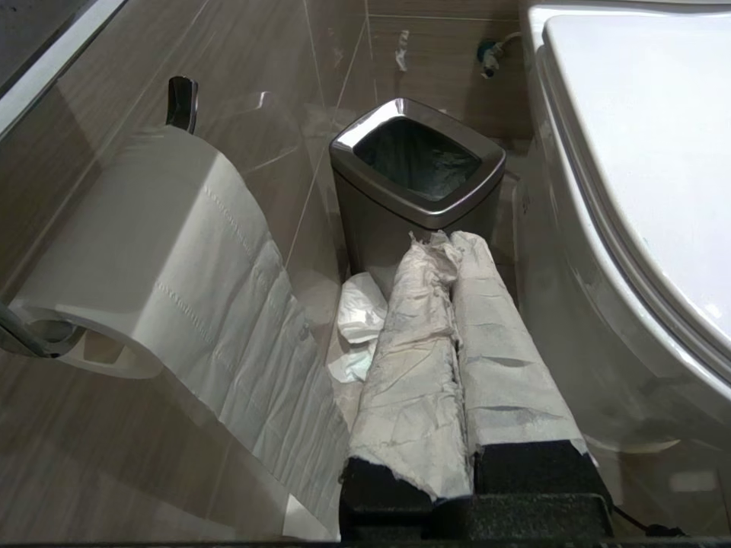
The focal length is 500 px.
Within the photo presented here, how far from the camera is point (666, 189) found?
15.89 inches

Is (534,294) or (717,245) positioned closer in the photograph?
(717,245)

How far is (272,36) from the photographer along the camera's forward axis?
0.518 metres

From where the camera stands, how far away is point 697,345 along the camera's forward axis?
345 millimetres

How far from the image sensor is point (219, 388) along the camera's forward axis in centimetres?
25.7

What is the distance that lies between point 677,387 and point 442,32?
0.820 m

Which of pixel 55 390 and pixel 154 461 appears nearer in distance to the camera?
pixel 55 390

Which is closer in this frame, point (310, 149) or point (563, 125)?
point (563, 125)

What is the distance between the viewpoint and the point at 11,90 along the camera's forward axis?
0.373 feet

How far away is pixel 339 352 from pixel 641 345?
0.529 metres

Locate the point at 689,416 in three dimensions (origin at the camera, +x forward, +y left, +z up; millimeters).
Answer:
(413, -286, -126)

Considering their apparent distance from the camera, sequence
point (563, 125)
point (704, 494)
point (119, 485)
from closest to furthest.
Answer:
point (119, 485)
point (563, 125)
point (704, 494)

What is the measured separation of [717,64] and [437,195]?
1.365ft

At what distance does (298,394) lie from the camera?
0.374m

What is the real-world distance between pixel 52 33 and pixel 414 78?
101.9 centimetres

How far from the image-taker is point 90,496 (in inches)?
12.32

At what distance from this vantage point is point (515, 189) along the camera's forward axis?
103.0 centimetres

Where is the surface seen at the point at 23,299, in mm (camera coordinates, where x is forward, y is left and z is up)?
(188, 125, -9)

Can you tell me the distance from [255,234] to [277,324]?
0.072 metres

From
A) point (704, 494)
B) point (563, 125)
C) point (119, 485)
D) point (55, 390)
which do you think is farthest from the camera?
point (704, 494)

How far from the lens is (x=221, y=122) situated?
0.422 metres

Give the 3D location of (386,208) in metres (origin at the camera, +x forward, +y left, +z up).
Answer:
(0.663, -0.029, 0.088)

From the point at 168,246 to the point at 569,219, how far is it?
1.253 ft
